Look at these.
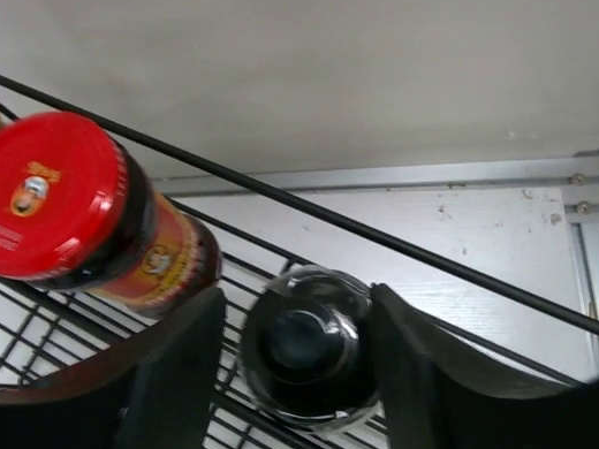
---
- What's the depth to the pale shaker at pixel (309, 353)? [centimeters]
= 14.3
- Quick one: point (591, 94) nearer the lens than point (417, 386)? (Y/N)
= N
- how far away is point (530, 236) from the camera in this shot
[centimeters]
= 41.1
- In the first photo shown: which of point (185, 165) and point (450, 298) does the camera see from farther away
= point (185, 165)
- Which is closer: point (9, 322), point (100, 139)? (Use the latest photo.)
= point (100, 139)
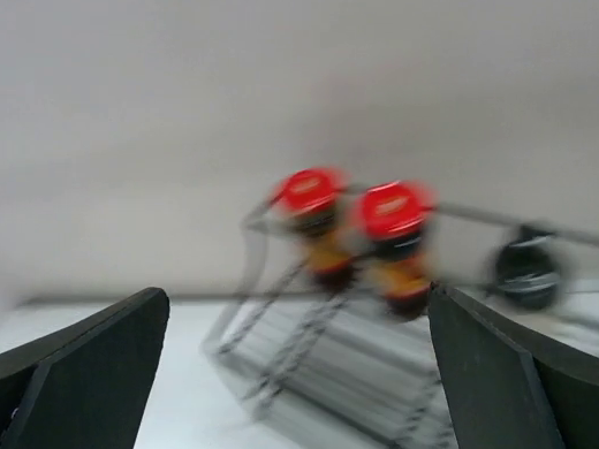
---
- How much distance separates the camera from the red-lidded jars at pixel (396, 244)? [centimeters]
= 38.0
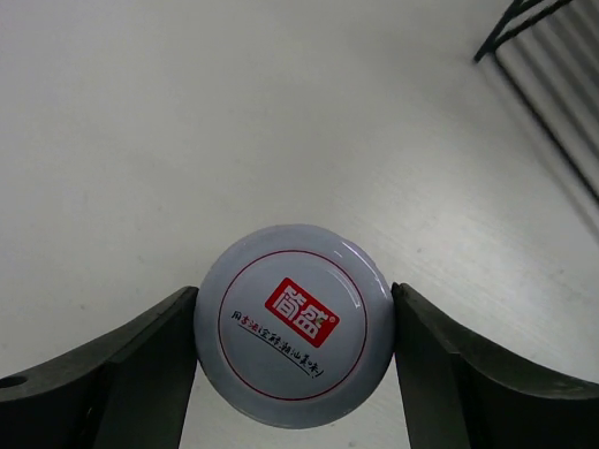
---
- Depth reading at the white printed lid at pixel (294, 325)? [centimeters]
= 13.5
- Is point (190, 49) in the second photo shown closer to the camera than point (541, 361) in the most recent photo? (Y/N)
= N
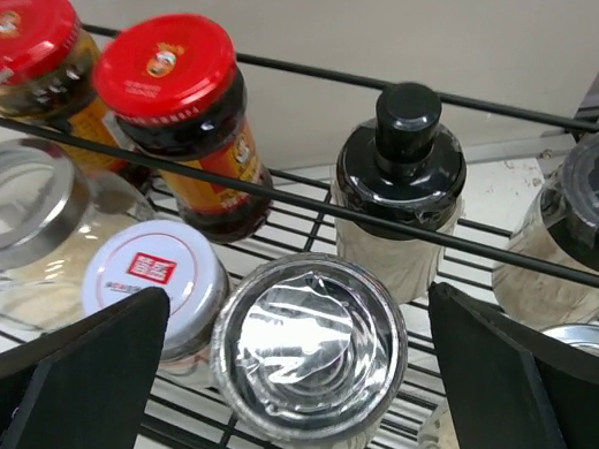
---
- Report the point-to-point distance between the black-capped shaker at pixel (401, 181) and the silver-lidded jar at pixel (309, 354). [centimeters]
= 8.2
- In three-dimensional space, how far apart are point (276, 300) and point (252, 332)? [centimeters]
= 1.4
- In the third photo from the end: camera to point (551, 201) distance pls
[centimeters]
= 54.8
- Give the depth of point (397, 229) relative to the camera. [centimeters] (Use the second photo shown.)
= 37.2
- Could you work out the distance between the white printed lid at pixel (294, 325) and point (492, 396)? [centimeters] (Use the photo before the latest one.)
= 7.7
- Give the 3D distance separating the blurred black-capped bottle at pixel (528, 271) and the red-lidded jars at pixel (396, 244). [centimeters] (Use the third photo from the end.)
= 10.3
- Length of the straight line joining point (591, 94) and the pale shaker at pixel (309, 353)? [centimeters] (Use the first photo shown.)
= 35.2
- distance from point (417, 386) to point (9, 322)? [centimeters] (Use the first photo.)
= 48.8
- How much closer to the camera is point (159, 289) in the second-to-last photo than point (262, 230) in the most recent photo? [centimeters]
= 18.2
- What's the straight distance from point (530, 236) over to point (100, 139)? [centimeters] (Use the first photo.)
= 37.5
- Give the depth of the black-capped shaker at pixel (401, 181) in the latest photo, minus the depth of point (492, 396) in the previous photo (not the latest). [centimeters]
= 12.8
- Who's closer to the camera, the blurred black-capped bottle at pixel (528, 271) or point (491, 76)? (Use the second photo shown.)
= blurred black-capped bottle at pixel (528, 271)
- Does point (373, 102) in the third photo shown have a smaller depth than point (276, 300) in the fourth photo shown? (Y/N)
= N
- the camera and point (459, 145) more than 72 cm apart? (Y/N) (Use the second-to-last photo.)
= N
